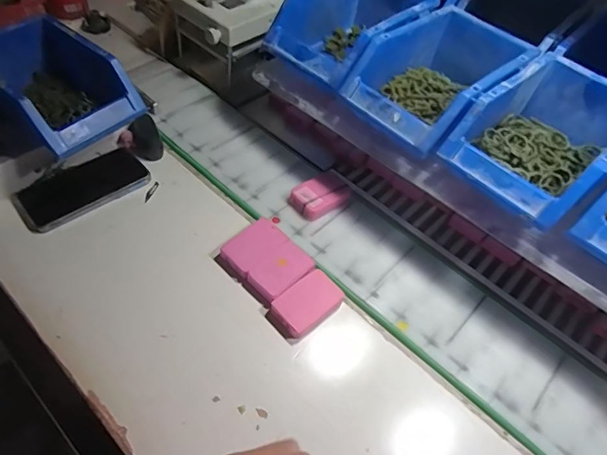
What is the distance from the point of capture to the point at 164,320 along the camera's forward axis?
420mm

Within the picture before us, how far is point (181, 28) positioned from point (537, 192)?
0.559 metres

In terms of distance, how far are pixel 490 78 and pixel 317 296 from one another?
275mm

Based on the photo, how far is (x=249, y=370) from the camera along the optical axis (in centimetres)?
40.3

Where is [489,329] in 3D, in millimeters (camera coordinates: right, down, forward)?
(197, 110, 456)

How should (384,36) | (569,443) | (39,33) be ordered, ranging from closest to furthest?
1. (569,443)
2. (384,36)
3. (39,33)

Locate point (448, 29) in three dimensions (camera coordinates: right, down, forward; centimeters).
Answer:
(17.2, -23.6, 52.9)

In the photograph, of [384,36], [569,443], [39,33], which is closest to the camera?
[569,443]

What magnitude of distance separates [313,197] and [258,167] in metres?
0.095

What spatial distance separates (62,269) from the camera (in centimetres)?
44.2

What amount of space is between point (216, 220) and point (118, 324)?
163mm

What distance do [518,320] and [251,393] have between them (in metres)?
0.300

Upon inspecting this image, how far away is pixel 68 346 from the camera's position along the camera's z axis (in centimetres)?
39.4

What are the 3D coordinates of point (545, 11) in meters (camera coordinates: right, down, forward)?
(0.344, -0.306, 0.640)

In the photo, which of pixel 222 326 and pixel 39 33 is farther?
pixel 39 33

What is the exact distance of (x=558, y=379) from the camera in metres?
0.432

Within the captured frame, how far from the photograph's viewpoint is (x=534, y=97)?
0.501 meters

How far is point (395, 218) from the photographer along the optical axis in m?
0.547

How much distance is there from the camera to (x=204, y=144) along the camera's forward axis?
57.6 centimetres

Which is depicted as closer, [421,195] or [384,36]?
[384,36]

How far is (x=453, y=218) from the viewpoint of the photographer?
554mm

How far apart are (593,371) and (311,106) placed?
41.6 cm

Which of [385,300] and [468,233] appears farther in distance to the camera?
[468,233]
